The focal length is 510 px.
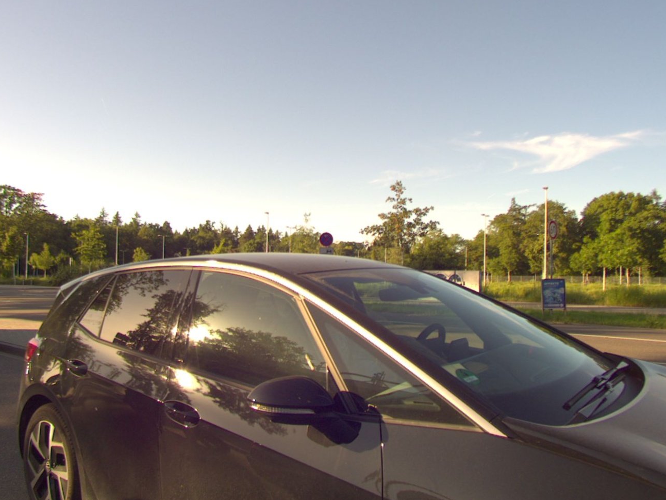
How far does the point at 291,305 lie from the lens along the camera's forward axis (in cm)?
305

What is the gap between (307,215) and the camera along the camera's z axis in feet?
184

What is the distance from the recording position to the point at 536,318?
2737mm

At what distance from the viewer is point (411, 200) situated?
30.0 m

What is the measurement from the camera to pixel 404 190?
95.5ft

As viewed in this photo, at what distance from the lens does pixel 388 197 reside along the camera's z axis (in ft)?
98.2

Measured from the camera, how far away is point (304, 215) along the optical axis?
56.0 m

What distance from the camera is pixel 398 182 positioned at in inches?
1162
